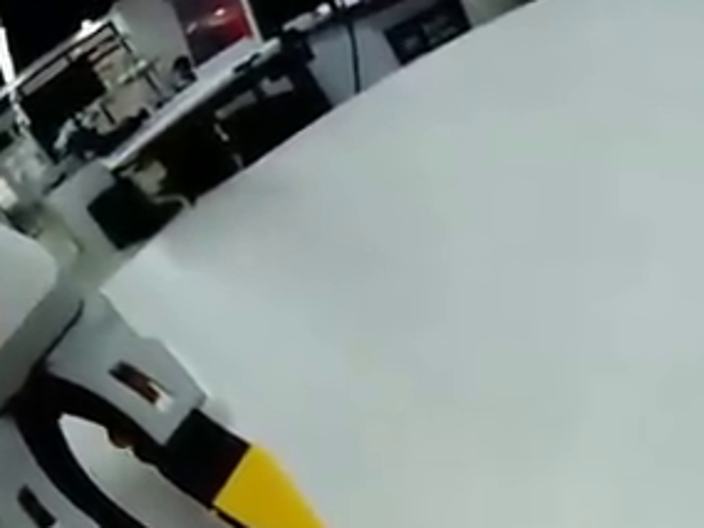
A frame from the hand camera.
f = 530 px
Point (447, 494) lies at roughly 15.8 centimeters from the camera.
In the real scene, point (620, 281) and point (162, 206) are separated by 325.5 centimeters, point to point.
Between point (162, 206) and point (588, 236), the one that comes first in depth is point (588, 236).
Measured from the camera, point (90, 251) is 305.6 centimeters away.
